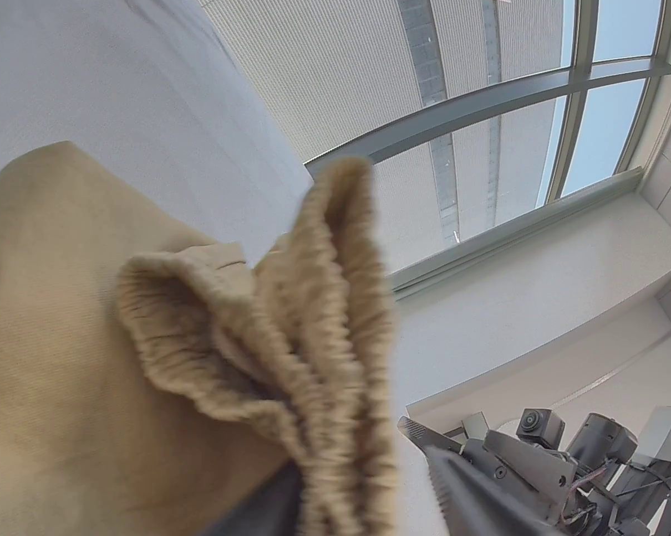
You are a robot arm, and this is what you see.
Can you tell if the surface at <253, 91> is more than 5.4 ft away from the camera? True or false?
Answer:
false
Along the viewing direction, how far away is the surface at <561, 299>? No need to be exact.
Answer:
5 ft
Which is nearer to us in this shot, the surface at <136, 81> or the surface at <405, 274>?
Answer:
the surface at <136, 81>
Can you tell how far the surface at <562, 170> is from the camera? No need to be exact.
Answer:
6 ft
Along the viewing direction, how far away is the surface at <570, 409>? No need to be exact.
Answer:
6 ft
From where this photo was taken, how far away is the surface at <467, 226>? No need to be exact.
Answer:
6 ft
